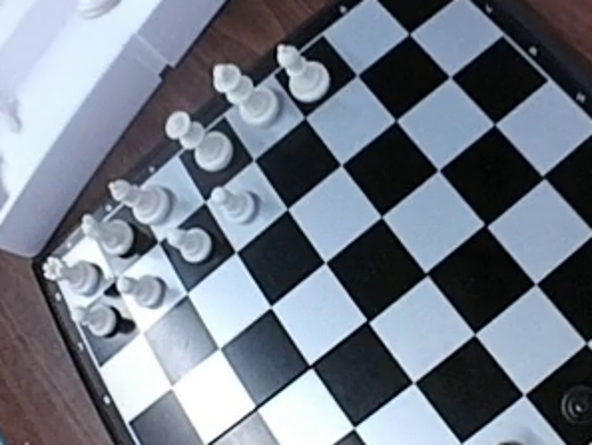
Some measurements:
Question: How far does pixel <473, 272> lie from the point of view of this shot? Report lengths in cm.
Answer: Roughly 26.8 cm from the viewpoint.

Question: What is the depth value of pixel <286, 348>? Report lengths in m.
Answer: 0.291 m, roughly.

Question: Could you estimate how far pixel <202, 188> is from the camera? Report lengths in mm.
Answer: Pixel <202, 188> sits about 329 mm away.

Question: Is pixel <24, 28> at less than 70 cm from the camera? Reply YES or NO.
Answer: YES.

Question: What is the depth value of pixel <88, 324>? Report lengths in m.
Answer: 0.331 m or so.

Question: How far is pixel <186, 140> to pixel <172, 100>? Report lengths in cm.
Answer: About 5.2 cm apart.

